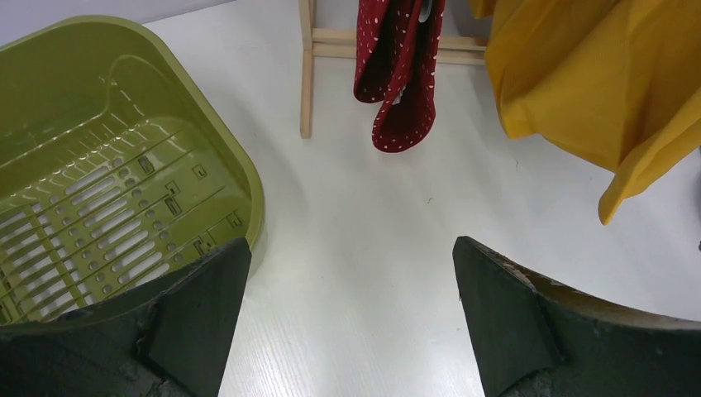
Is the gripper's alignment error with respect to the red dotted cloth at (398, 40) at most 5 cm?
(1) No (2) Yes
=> 2
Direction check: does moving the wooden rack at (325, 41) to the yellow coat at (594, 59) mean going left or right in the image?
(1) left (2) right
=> 2
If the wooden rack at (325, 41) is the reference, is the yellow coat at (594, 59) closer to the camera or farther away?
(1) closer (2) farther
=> 1
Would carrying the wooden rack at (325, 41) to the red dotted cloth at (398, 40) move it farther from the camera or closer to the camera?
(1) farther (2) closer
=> 2
